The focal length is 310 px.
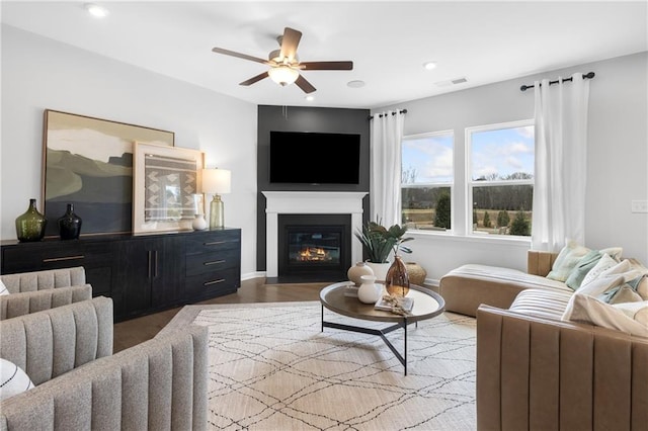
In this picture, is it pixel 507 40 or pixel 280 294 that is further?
pixel 280 294

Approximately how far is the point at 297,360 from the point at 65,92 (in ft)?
11.4

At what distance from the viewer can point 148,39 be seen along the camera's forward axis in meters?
3.01

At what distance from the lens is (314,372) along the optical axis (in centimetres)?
218

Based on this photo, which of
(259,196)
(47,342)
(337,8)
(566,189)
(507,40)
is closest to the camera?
(47,342)

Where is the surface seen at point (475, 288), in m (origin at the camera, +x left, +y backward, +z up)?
(-1.58, -3.23, -0.77)

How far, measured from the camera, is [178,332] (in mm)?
1225

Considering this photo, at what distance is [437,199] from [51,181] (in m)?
4.71

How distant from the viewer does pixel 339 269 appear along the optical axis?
16.8 ft

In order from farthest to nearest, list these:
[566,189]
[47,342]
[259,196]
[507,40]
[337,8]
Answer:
[259,196], [566,189], [507,40], [337,8], [47,342]

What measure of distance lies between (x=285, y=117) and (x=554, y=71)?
3.62 m

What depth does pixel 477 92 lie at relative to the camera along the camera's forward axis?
4.21m

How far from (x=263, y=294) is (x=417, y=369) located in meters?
2.35

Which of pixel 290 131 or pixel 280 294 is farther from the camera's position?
pixel 290 131

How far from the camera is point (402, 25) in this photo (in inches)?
107

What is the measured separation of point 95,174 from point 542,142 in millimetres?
5066

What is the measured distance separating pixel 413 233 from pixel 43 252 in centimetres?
436

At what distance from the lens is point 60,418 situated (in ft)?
2.68

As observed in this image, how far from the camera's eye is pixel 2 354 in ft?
3.93

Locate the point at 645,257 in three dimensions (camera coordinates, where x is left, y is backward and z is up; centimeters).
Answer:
(-333, -320, -43)

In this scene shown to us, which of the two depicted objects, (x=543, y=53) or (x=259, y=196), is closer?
(x=543, y=53)

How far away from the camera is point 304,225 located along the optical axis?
5.04 metres

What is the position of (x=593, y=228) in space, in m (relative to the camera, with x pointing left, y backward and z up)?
(-3.02, -3.46, -0.14)
